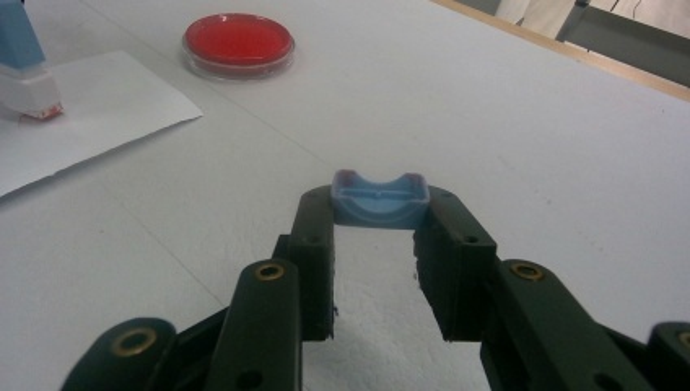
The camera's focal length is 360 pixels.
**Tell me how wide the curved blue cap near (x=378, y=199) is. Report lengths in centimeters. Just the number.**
1.0

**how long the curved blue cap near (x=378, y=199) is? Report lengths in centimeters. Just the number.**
2.2

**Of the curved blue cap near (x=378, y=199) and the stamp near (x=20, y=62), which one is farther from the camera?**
stamp

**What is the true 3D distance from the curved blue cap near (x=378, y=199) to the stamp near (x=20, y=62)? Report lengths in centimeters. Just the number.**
18.7

